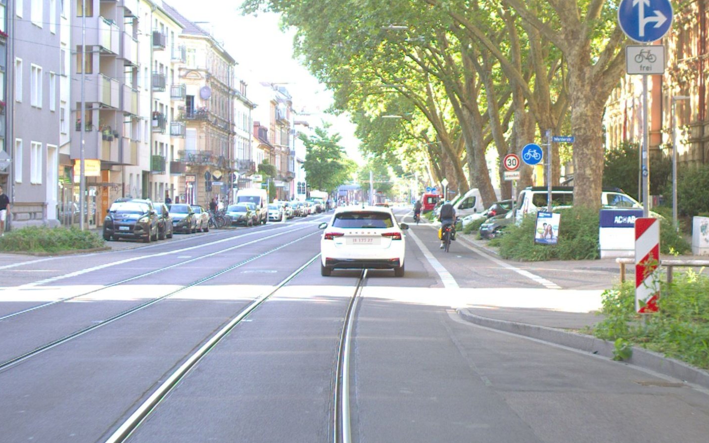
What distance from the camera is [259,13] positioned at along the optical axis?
59317 millimetres

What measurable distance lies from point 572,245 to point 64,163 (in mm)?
38437

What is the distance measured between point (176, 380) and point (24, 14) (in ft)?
187

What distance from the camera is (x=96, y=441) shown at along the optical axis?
1084cm

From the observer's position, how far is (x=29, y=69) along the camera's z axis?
230 feet

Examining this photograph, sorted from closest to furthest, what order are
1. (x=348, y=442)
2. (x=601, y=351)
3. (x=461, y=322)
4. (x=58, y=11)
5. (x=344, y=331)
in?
(x=348, y=442)
(x=601, y=351)
(x=344, y=331)
(x=461, y=322)
(x=58, y=11)

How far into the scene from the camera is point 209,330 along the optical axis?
19915 mm

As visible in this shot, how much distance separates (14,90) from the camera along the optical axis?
2699 inches

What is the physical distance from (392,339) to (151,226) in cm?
4761

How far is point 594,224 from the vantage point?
47.2 m

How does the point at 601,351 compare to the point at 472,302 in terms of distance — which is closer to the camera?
the point at 601,351

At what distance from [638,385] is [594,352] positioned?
11.5 feet

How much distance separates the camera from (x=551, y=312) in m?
23.9

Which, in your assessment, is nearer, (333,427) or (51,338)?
(333,427)

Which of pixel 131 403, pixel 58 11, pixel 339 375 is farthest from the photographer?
pixel 58 11

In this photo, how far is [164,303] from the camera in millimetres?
24897

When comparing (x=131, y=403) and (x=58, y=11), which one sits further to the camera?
(x=58, y=11)

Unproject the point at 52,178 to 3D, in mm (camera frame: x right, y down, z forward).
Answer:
(-13303, -1866, 74921)

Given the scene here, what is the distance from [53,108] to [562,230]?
34.4 meters

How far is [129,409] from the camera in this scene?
40.5 feet

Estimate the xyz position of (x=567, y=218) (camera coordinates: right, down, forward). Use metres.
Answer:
(5.87, -0.08, 46.72)

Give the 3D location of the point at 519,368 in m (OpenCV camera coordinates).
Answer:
(1.57, 1.38, 16.11)

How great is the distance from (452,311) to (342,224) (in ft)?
30.9
